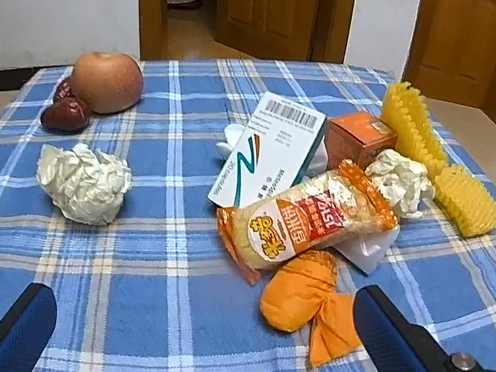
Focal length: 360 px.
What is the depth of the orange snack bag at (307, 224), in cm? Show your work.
Actual size ~ 3.9 cm
Endpoints: (292, 186), (316, 248)
Size in pixels = sqrt((316 - 292)**2 + (248 - 186)**2) = 66 px
Depth = focal length * actual size / size in pixels = 360 * 3.9 / 66 = 21.3 cm
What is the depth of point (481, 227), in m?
0.229
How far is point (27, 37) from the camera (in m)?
1.502
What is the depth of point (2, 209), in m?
0.246
